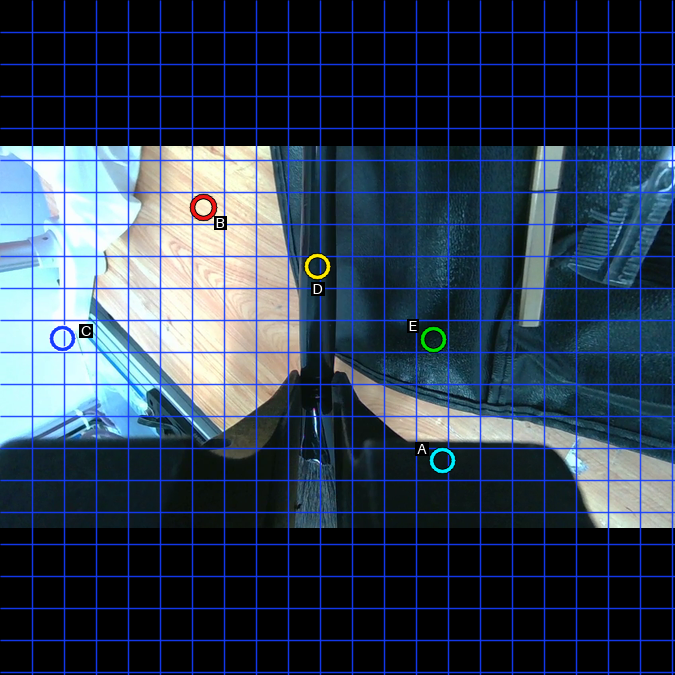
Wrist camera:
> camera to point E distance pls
13.9 centimeters
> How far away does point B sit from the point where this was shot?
20.3 centimeters
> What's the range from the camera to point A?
3.2 centimeters
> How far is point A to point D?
9.9 centimeters
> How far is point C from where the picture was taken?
50.8 centimeters
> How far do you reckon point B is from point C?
45.7 centimeters
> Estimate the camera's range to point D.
12.3 centimeters
